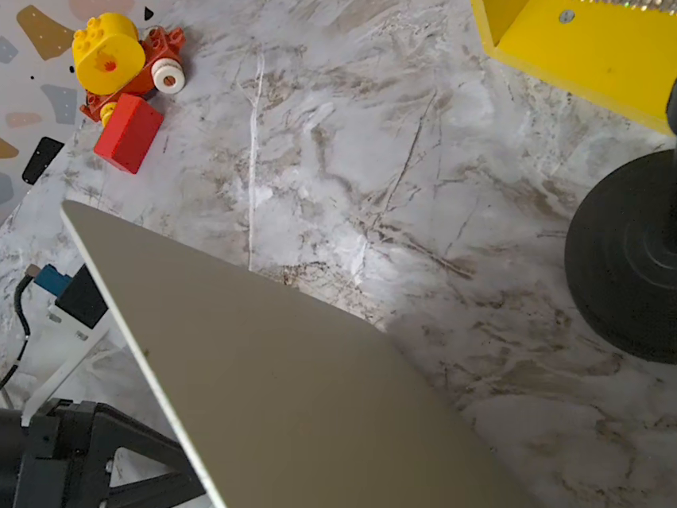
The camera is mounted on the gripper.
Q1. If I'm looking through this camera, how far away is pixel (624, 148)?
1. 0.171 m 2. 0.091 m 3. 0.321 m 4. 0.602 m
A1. 3.

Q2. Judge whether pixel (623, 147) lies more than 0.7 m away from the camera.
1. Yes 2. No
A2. 2.

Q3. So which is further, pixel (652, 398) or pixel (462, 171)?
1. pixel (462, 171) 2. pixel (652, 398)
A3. 1.

